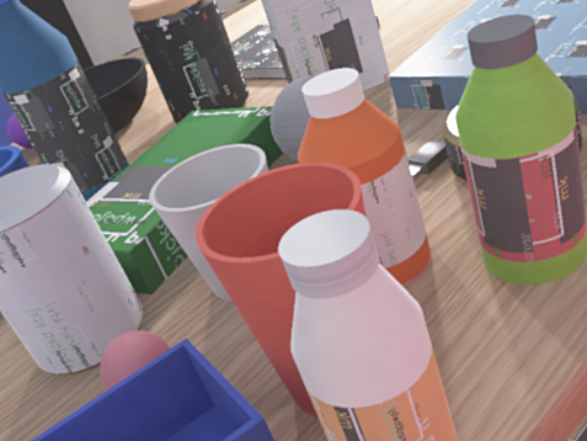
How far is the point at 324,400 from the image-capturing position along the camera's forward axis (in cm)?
24.2

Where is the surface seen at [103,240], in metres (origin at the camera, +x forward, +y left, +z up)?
(0.431, 0.114, -0.012)

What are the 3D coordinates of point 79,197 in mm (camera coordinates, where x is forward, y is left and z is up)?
(414, 123, 13)

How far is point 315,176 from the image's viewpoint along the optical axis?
334mm

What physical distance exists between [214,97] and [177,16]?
0.08 metres

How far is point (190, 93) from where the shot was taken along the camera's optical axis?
685 millimetres

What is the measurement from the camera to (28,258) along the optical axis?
0.39 m

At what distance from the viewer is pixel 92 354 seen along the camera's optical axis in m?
0.42

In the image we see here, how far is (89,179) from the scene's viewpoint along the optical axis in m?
0.62

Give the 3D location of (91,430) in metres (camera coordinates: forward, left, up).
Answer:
(0.334, 0.095, -0.099)

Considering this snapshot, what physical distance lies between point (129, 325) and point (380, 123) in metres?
0.20

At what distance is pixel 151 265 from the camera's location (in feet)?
1.58

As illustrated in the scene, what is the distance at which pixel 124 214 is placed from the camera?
511 millimetres

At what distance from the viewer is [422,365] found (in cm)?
23.9
